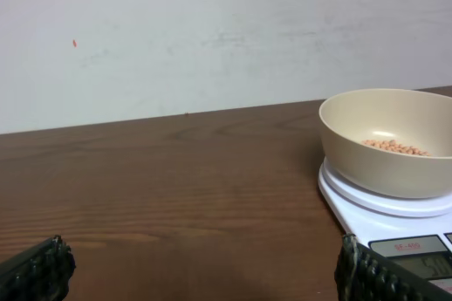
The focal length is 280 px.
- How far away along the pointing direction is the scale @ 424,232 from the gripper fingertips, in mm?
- 136 millimetres ahead.
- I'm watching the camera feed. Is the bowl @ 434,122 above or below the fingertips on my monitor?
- The bowl @ 434,122 appears above the fingertips in the camera image.
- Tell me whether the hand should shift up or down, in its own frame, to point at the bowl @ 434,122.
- To aim directly at the bowl @ 434,122, the end effector must shift, in its own frame, down.
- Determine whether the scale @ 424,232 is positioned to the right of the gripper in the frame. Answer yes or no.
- Yes.
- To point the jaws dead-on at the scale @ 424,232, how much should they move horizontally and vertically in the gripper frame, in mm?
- The gripper should go 206 millimetres right and 108 millimetres down.
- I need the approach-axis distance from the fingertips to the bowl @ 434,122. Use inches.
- 9.7 inches more.
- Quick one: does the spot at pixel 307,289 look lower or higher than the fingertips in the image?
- The spot at pixel 307,289 is lower in the image.
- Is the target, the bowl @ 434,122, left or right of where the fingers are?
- Right for the bowl @ 434,122.
